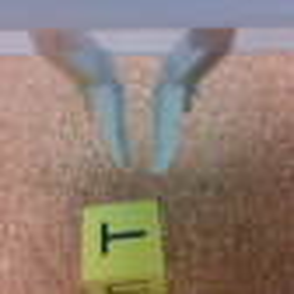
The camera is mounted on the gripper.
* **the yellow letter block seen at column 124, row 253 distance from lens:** 15.8 centimetres.
